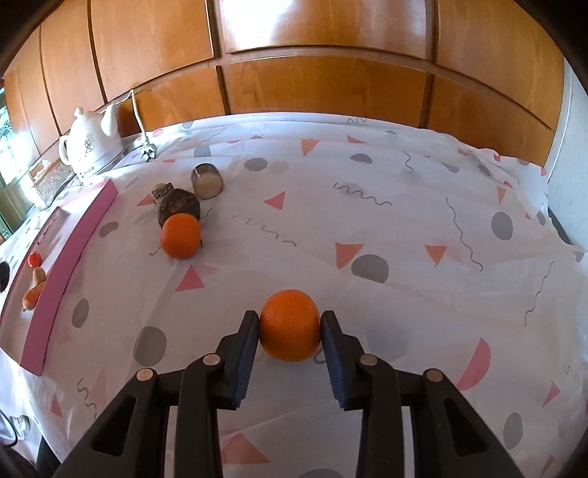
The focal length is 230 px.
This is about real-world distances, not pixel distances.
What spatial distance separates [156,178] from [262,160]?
0.546 feet

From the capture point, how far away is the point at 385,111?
1.061 ft

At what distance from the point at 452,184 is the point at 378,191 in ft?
0.366

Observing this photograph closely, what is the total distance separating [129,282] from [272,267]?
0.135 m

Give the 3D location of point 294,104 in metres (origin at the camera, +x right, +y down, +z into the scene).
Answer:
(0.009, -0.283, 0.353)

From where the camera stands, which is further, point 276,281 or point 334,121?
point 334,121

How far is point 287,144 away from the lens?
0.281 metres

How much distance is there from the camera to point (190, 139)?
0.379 m

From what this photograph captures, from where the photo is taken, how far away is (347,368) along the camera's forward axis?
73mm

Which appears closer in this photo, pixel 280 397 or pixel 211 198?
pixel 280 397

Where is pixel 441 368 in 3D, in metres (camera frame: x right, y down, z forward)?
(0.098, 0.072, 0.107)

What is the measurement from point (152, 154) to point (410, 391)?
1.605 ft

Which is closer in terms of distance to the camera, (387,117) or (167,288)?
(167,288)

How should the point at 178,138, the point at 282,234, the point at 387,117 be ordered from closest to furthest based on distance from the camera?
the point at 282,234 < the point at 387,117 < the point at 178,138

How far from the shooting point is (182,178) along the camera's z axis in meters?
0.279

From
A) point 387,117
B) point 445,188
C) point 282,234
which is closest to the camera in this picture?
point 282,234

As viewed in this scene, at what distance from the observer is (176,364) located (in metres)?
0.126

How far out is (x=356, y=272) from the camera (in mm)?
168

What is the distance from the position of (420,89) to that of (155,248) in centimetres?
47.3

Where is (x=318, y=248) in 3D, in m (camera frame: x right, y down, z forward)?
(0.025, -0.006, 0.186)

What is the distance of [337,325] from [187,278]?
12.9 cm

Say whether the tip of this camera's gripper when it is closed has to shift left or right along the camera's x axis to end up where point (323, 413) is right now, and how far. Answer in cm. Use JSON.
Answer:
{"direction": "right", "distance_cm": 1.8}

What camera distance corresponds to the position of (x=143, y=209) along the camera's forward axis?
9.46 inches

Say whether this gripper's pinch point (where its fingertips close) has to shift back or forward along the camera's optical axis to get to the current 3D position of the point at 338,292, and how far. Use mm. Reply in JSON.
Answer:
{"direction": "forward", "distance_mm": 28}

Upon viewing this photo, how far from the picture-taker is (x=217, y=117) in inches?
14.88

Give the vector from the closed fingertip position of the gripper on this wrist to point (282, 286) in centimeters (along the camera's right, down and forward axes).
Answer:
(-0.6, -1.4, 3.5)

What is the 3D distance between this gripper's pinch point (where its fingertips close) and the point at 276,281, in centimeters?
4.3
